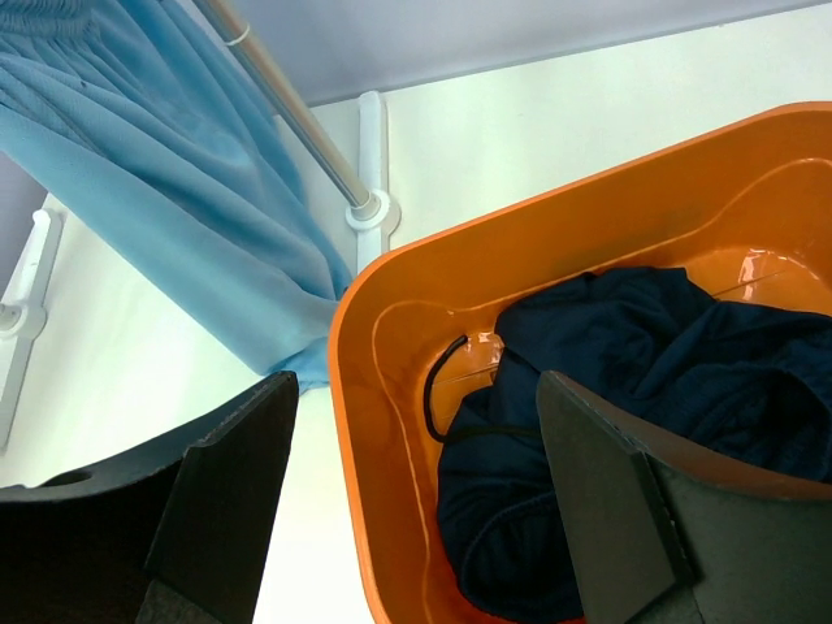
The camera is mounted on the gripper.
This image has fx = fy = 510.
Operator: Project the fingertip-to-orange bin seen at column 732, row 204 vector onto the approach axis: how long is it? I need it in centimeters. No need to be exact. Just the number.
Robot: 23
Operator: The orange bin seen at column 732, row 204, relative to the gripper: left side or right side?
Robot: right
